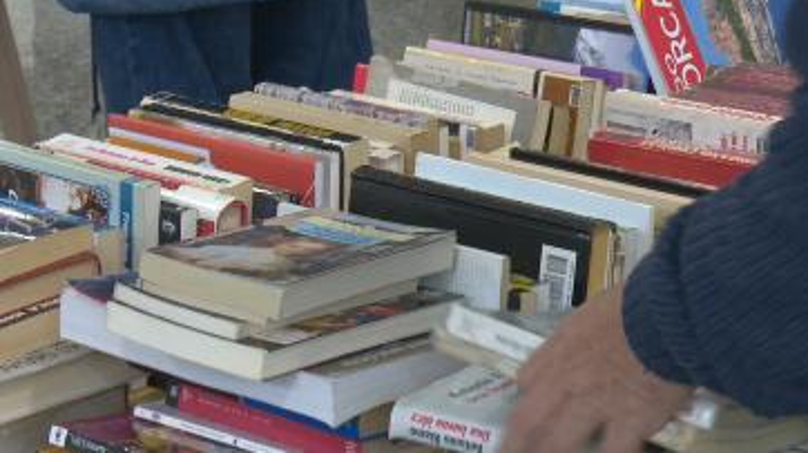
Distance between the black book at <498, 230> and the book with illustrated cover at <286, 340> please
0.19 metres
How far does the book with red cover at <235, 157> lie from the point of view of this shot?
1.87 metres
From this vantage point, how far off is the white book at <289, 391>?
1.60 metres
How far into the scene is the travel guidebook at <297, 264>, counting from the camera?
1.61 metres
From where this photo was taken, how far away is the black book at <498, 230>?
1.71 metres
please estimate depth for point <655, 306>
1.30 metres
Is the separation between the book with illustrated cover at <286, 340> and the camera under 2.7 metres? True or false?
true
